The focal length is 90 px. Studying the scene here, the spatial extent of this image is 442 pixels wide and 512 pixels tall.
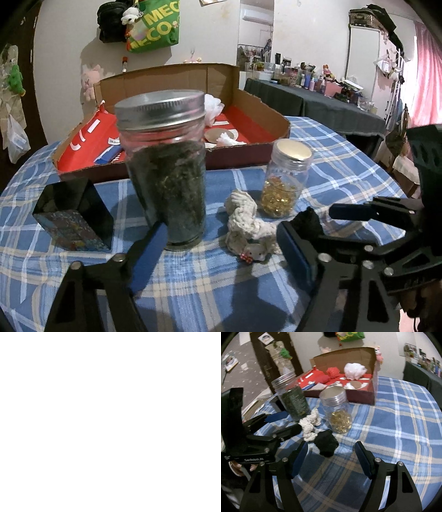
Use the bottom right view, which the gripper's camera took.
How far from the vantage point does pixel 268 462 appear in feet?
0.250

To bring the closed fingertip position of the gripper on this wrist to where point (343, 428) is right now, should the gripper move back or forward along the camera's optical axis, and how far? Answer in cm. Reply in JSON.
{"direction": "forward", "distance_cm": 2.6}

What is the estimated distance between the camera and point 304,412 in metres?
0.200

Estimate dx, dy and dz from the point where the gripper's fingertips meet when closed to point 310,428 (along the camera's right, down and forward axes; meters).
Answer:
(-0.039, -0.021, 0.022)

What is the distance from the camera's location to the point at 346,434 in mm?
157

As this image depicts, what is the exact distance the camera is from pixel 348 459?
4.87 inches

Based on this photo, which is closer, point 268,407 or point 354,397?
point 354,397

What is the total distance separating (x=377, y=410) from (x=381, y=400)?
1.84 inches

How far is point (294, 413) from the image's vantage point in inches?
7.33

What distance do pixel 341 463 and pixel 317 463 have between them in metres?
0.041

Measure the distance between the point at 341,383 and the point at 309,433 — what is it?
0.256 meters

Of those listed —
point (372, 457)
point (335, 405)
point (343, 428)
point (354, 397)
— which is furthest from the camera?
point (354, 397)

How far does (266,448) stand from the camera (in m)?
0.078

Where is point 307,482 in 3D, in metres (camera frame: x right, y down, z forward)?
(-0.038, 0.101, 0.107)

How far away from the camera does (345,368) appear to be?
0.316 meters

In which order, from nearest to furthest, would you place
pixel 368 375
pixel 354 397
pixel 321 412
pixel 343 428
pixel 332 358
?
pixel 343 428, pixel 354 397, pixel 321 412, pixel 368 375, pixel 332 358

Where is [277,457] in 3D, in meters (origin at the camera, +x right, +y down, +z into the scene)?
(-0.121, 0.085, 0.154)

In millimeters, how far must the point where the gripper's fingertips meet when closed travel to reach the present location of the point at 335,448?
11

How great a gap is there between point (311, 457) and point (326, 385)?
0.259m

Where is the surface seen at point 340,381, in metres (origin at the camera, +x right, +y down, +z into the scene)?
(0.042, -0.165, 0.337)

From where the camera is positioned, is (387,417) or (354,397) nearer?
(387,417)

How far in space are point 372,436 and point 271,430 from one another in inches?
11.41

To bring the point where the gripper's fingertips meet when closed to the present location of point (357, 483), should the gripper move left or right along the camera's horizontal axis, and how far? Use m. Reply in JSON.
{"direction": "right", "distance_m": 0.036}

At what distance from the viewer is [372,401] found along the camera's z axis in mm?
183

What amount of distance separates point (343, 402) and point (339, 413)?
1.9cm

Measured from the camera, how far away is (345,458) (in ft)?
0.411

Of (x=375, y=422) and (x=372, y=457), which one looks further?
(x=375, y=422)
